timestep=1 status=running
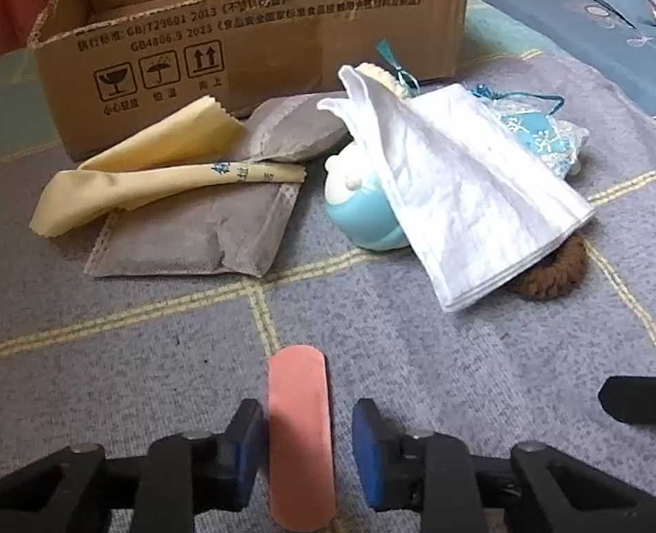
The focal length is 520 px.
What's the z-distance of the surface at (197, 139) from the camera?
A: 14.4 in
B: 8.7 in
B
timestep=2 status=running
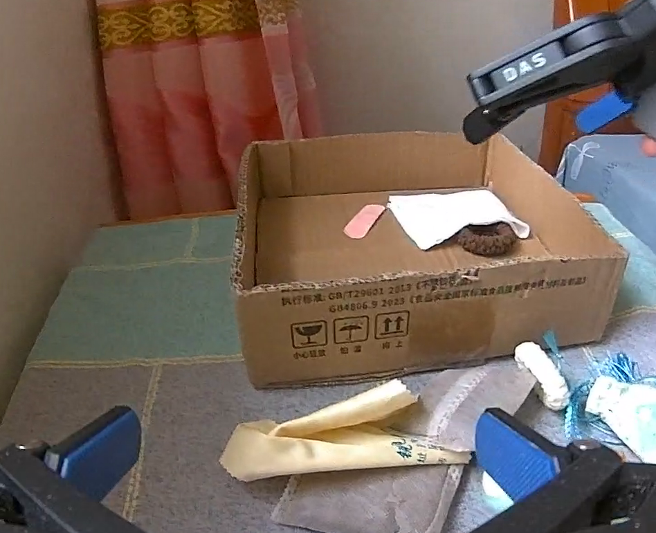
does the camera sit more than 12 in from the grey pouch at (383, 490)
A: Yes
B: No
B
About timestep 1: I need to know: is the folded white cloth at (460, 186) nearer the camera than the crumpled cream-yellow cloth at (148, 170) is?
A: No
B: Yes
B
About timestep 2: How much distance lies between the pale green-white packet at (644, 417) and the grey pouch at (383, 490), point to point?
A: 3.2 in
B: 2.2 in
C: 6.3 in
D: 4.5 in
C
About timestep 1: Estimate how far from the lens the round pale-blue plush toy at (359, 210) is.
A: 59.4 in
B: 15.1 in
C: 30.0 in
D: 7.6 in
D
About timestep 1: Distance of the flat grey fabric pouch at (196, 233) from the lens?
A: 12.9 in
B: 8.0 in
B
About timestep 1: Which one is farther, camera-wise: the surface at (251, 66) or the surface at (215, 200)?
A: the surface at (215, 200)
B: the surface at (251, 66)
B
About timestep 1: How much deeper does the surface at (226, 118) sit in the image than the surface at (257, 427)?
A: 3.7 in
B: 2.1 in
A
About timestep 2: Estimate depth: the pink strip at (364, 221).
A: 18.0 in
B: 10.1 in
A
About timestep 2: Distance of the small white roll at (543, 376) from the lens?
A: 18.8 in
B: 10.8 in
B
